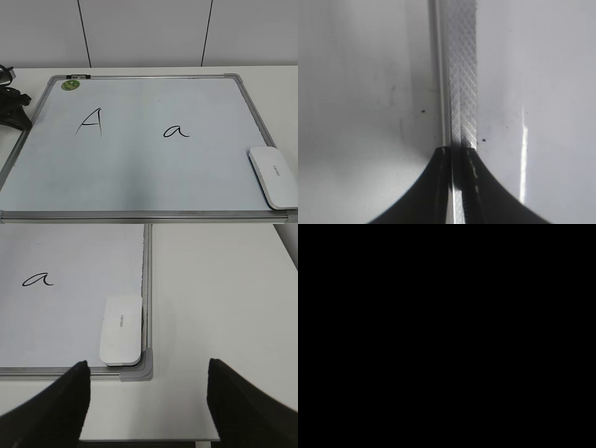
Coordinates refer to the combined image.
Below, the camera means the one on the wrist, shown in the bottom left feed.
<question>The eraser at (121, 333) sideways from the fingers: how far?</question>
<answer>Roughly 3.7 cm to the left for the eraser at (121, 333).</answer>
<question>need to line the fingers up with the board at (69, 326), which way, left or right?</question>
<answer>From what I can see, left.</answer>
<question>Forward distance along the gripper's axis, fingertips to the board at (69, 326)?</question>
<answer>Approx. 25.6 cm.</answer>
<question>Tell me whether the jaws would still fall short of the eraser at (121, 333) once pushed 8.8 cm along their axis. (yes/no)</question>
<answer>Yes</answer>
